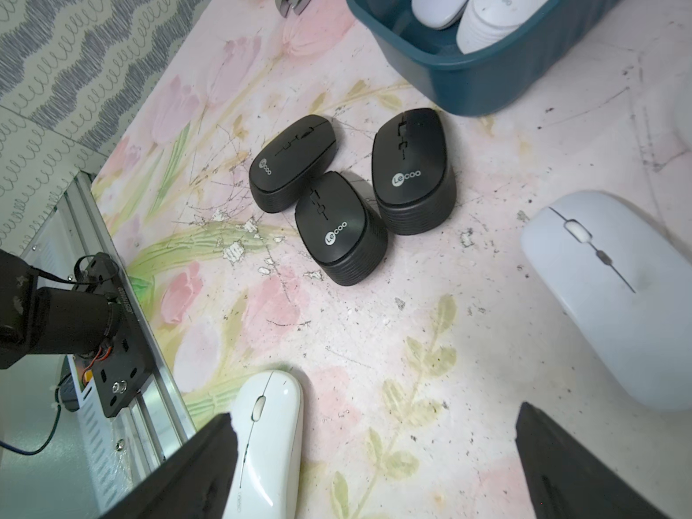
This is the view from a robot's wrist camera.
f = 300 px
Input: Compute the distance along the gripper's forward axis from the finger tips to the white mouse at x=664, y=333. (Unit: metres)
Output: 0.046 m.
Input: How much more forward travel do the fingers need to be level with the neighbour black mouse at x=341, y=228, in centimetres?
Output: 14.0 cm.
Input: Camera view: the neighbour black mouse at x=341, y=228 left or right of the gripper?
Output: Left.
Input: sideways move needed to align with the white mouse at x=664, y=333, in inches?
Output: Right: 5.2 in.
